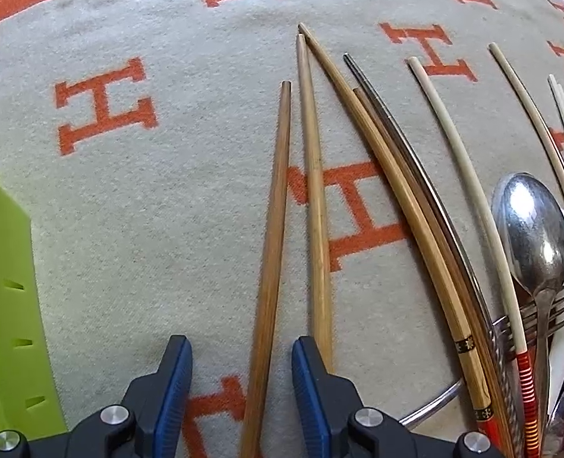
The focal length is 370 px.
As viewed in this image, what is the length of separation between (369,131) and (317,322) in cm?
8.2

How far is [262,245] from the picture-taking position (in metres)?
0.135

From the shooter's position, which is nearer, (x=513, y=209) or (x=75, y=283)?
(x=75, y=283)

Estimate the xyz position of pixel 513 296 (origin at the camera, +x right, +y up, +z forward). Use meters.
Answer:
(0.100, -0.026, 0.133)

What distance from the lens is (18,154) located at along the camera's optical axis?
13.3 cm

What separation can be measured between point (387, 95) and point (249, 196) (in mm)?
86

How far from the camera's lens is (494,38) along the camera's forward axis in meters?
0.195

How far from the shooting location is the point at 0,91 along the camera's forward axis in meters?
0.141

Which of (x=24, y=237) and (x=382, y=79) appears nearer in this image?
(x=24, y=237)

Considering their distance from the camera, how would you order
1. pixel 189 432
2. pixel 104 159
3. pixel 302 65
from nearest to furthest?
pixel 189 432 → pixel 104 159 → pixel 302 65

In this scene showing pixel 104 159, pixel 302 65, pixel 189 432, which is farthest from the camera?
pixel 302 65

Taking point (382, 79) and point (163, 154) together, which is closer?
point (163, 154)

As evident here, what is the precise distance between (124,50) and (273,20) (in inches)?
3.04

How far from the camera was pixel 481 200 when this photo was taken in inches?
5.81

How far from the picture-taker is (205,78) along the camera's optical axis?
0.154 metres

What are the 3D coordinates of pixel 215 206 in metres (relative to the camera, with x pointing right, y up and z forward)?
(-0.025, 0.009, 0.137)

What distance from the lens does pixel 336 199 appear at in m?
0.144

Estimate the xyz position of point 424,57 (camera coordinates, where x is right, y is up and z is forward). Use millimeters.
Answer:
(81, 95, 176)

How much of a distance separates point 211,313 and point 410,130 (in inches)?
4.70

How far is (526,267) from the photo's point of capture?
0.445ft

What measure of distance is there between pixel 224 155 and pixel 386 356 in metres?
0.101

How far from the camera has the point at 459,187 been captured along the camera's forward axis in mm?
154

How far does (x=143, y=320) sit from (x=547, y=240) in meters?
0.178
